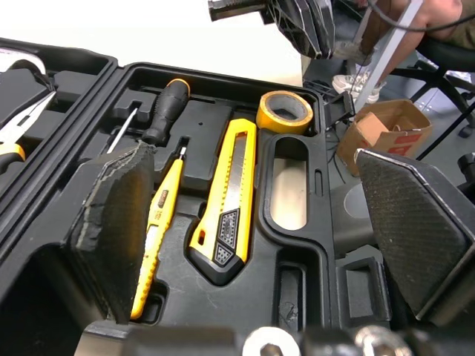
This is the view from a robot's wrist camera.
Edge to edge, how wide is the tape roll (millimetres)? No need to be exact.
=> The width of the tape roll is 45 mm.
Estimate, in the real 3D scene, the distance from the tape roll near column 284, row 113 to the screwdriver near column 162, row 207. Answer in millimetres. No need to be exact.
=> Straight-line distance, the tape roll near column 284, row 113 to the screwdriver near column 162, row 207: 133 mm.
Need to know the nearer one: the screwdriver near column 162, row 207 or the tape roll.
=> Between the screwdriver near column 162, row 207 and the tape roll, the one closer to the camera is the screwdriver.
